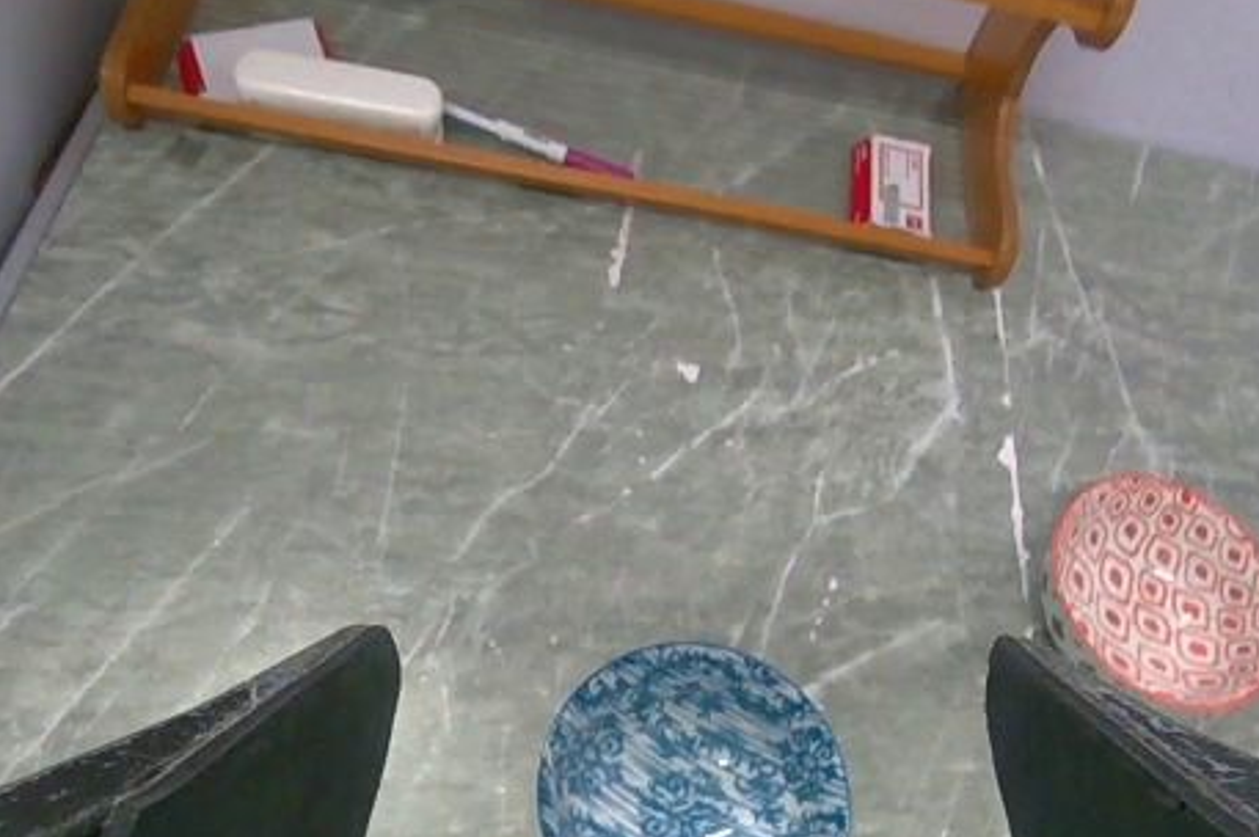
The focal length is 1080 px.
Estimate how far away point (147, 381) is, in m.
0.496
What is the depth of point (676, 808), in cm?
44.3
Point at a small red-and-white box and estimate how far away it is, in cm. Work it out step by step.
Position in the image: (893, 183)
Endpoints: (852, 185), (929, 185)
Apparent span = 929 - 852 = 77 px
Actual span ≈ 4.6 cm
Depth = focal length × actual span / apparent span = 1080 × 4.6 / 77 = 64.5 cm
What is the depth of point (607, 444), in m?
0.532
